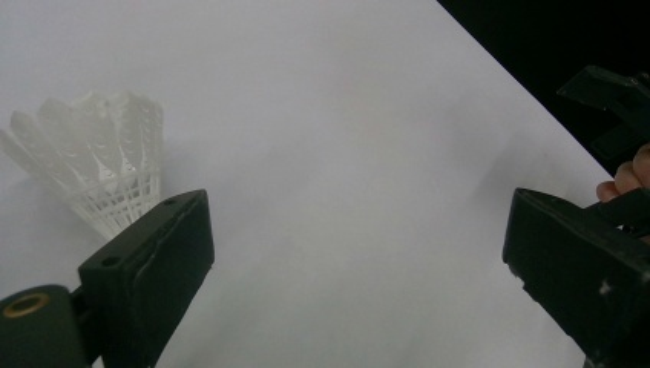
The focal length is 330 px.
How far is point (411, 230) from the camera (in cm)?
23.5
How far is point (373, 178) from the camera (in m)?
0.243
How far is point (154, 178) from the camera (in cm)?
15.3
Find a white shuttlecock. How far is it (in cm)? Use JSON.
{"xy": [89, 151], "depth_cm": 12.8}
